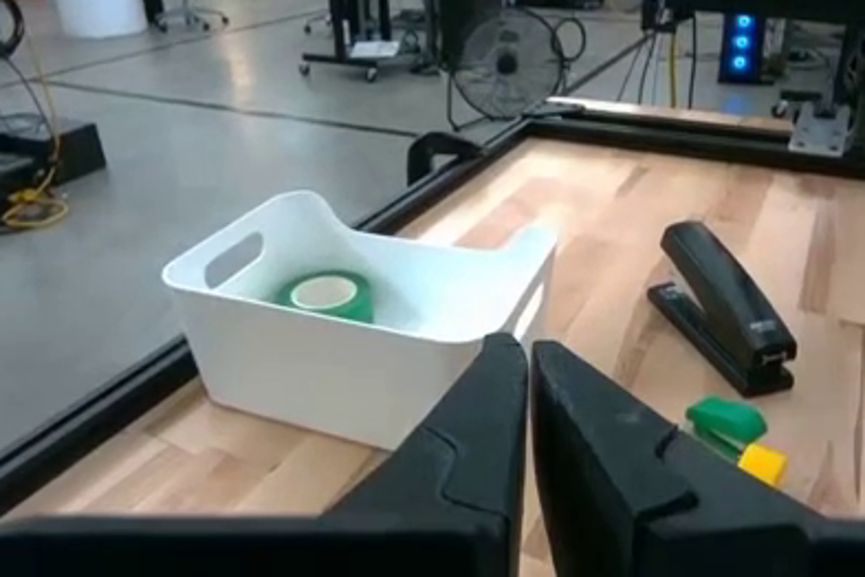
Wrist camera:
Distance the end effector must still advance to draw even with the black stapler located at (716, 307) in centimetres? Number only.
29.3
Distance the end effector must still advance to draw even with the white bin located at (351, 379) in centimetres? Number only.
21.1
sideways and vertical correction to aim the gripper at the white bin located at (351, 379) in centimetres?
6.6 to the left and 12.8 down
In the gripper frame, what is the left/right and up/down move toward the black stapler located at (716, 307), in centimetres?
14.2 to the right and 12.7 down
